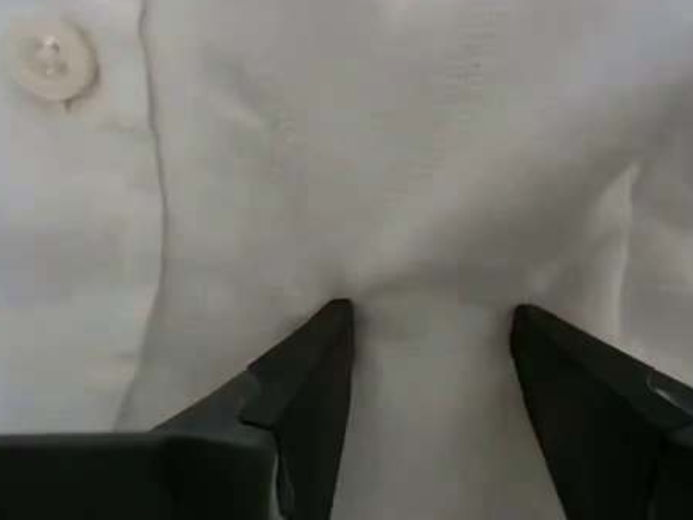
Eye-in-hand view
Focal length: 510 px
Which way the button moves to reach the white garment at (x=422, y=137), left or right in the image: right.
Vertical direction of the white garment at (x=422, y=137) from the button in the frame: down
